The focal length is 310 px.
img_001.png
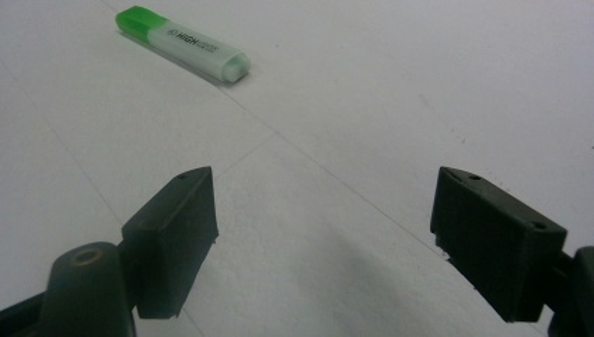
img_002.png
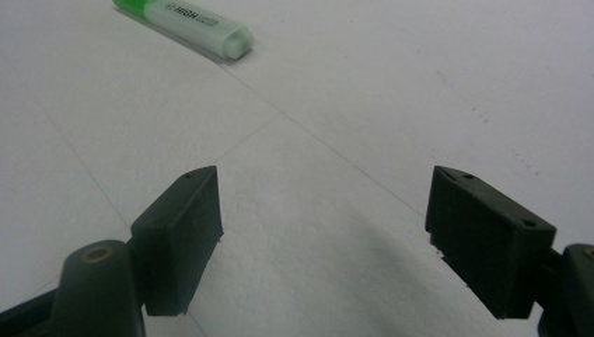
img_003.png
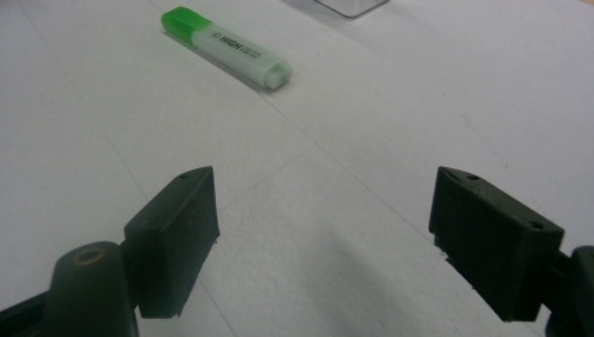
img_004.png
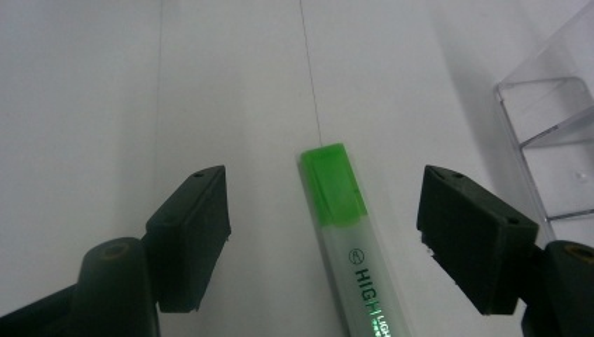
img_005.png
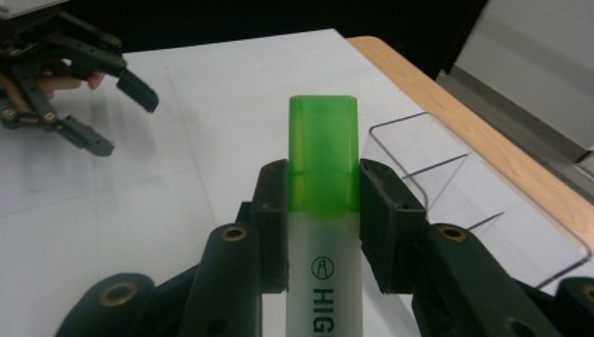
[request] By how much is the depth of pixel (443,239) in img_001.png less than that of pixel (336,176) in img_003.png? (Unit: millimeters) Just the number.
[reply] 75
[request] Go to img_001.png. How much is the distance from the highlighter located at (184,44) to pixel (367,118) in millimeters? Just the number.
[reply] 134
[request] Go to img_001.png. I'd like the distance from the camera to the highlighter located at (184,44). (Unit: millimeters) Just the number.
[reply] 208
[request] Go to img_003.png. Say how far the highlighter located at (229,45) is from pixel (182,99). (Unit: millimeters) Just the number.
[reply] 50
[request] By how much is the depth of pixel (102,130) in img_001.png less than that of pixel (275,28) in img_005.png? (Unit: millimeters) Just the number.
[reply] 675
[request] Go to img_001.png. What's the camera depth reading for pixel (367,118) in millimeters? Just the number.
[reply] 186
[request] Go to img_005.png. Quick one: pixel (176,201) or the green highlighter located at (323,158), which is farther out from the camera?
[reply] pixel (176,201)
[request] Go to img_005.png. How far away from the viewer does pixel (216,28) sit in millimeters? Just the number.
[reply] 758
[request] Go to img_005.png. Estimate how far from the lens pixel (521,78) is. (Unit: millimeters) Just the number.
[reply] 1422
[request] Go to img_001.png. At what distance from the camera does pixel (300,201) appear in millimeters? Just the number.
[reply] 153
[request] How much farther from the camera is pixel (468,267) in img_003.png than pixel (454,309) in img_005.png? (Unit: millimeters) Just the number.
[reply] 31
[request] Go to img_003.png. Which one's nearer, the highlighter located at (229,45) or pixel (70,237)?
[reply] pixel (70,237)
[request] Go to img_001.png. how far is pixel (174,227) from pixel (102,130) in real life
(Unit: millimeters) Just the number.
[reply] 146
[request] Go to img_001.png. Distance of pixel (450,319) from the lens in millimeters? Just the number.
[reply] 123
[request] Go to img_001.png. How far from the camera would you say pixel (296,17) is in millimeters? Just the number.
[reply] 254
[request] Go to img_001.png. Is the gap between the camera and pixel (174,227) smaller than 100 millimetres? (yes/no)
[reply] yes
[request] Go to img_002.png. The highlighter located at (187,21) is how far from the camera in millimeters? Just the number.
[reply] 192
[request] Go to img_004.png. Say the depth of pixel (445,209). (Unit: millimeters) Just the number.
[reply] 87
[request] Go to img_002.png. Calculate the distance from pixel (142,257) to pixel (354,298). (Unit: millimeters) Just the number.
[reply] 80
